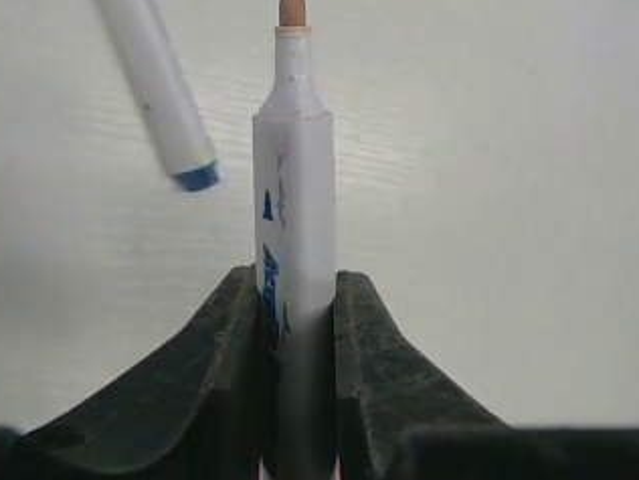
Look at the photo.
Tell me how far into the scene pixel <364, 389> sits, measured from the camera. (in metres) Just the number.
0.089
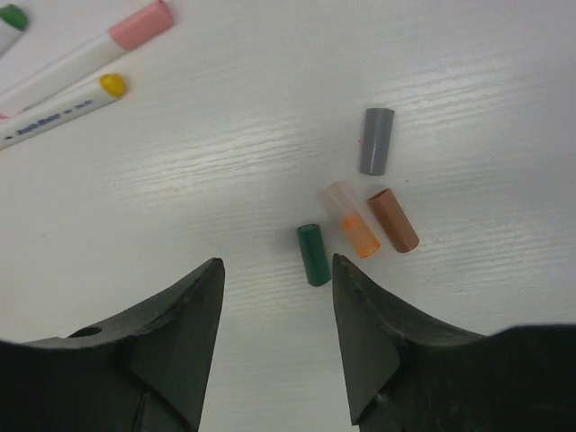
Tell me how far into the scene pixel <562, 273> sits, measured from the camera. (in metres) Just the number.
0.165
